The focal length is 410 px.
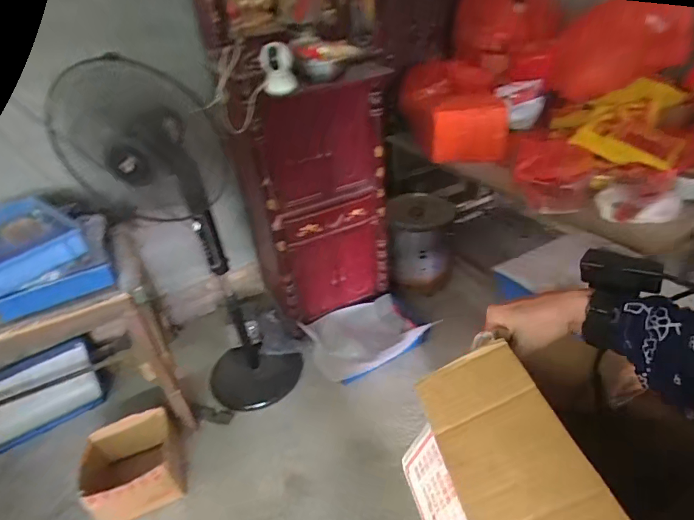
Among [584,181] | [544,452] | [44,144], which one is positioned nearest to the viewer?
[544,452]

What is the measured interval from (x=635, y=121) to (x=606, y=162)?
22.9 cm

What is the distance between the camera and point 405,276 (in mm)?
1963

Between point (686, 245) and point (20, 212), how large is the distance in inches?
79.34

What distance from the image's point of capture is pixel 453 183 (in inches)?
109.28

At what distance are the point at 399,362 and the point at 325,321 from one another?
406mm

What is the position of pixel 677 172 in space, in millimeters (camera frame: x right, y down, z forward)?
(921, -244, 1133)

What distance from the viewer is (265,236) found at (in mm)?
1737

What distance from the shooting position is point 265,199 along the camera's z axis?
1.509 m

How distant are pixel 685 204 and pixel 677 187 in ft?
0.189

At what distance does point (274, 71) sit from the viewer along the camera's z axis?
3.465ft

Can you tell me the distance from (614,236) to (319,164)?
0.979 m

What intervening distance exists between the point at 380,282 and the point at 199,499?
111.4cm

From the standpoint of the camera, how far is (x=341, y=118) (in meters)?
1.272

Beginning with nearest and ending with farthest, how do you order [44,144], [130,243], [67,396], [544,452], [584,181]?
[544,452] → [44,144] → [584,181] → [130,243] → [67,396]

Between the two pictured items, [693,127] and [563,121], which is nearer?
[693,127]

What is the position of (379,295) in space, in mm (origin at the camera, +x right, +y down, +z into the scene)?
(156, 171, 1956)

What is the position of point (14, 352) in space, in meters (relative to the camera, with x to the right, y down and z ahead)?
(-1.325, 0.367, 1.621)

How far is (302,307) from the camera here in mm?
1780

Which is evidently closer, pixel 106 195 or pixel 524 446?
pixel 524 446

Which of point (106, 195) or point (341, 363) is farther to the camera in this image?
point (341, 363)

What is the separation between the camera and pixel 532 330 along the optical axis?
1.393 ft

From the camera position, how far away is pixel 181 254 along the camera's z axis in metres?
1.872
